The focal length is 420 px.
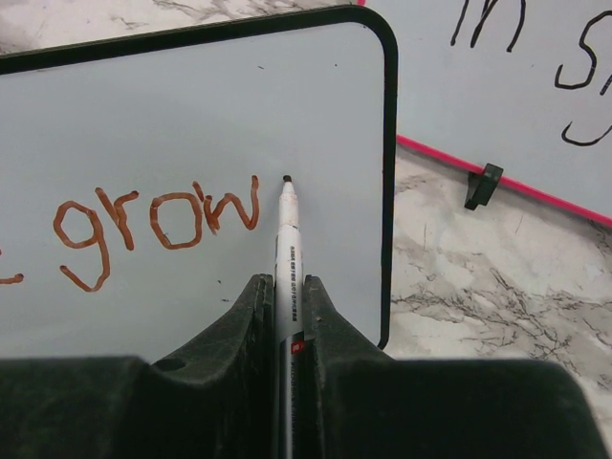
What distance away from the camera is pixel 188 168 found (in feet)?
0.556

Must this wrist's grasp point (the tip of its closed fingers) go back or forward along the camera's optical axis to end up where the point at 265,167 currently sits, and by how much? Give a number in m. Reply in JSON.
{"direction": "forward", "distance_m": 0.026}

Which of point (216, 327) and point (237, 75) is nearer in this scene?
point (216, 327)

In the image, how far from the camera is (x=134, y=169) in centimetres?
16.5

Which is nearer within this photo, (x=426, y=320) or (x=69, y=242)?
(x=69, y=242)

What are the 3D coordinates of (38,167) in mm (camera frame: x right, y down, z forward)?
(-102, -24, 157)

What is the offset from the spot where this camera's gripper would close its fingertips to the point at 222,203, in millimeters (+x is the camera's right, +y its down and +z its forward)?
(-32, -32, 33)

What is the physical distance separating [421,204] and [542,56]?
0.133 metres

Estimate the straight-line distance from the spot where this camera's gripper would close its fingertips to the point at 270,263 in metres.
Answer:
0.059

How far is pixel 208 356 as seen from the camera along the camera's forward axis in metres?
0.077

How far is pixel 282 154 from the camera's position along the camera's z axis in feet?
0.565

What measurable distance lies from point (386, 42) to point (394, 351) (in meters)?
0.220

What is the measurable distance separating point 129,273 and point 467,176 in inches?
10.98

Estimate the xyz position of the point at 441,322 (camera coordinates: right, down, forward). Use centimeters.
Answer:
(10.2, 7.0, 31.1)

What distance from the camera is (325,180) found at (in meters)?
0.182

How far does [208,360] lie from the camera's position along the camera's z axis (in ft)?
0.245

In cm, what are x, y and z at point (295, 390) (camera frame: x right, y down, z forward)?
(-0.3, 4.0, 10.2)

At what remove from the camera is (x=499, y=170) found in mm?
311

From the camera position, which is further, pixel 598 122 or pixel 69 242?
pixel 598 122

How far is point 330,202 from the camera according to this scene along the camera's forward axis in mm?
190

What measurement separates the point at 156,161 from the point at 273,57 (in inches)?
2.41

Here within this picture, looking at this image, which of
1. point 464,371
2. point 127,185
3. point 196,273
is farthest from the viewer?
point 196,273

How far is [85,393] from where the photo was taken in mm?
32

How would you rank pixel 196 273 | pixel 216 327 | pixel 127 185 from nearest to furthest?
1. pixel 216 327
2. pixel 127 185
3. pixel 196 273

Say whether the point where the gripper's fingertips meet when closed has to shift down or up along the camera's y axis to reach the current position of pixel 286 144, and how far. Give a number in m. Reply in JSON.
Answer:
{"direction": "up", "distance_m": 0.055}

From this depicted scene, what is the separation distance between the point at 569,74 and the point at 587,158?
6.3cm

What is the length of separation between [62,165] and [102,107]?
0.030 meters
